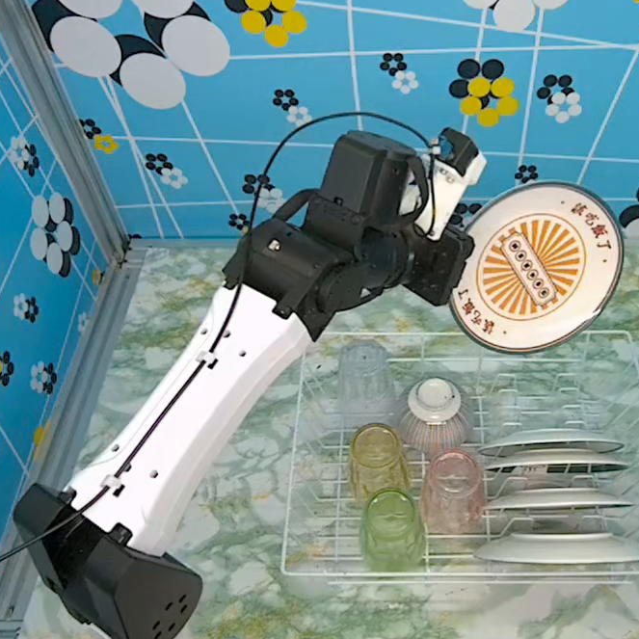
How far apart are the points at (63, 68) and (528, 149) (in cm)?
69.8
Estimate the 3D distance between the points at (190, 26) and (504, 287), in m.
0.572
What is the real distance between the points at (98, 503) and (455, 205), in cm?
36.9
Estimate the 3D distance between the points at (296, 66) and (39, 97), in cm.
36.6
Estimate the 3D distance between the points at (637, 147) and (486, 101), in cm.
26.2
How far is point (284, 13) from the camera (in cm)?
96.0
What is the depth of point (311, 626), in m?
0.836
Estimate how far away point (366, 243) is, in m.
0.573
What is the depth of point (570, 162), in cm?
115.2
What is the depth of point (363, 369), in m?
0.923
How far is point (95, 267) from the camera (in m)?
1.217
